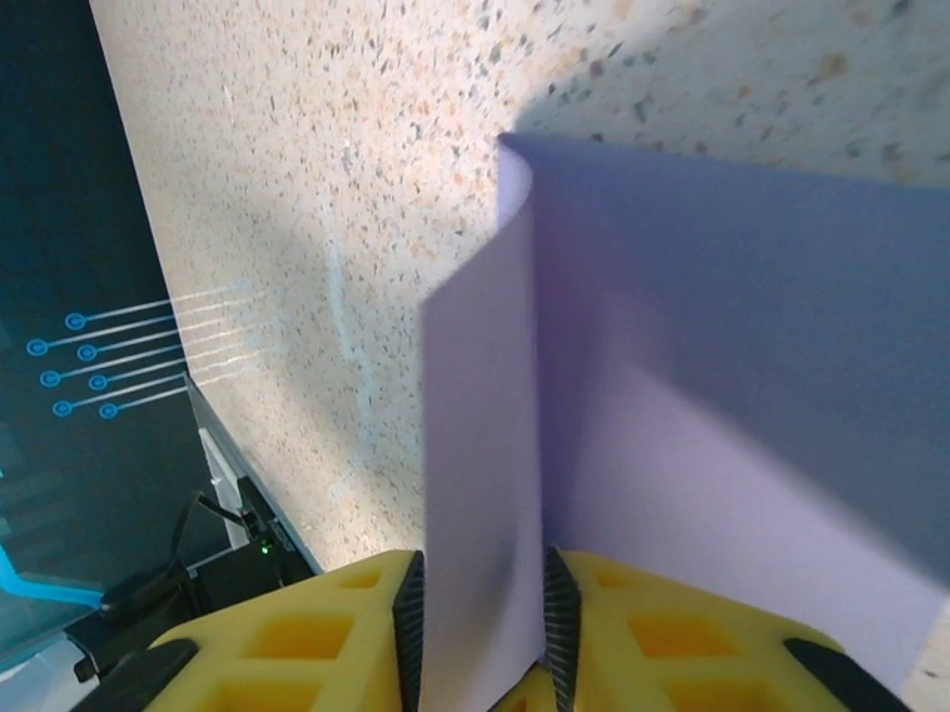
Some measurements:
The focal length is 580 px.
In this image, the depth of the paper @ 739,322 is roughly 0.095 m.
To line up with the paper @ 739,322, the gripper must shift right.
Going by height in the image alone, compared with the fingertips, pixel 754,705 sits lower.
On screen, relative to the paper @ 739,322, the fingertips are lower.
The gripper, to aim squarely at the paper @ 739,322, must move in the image up.
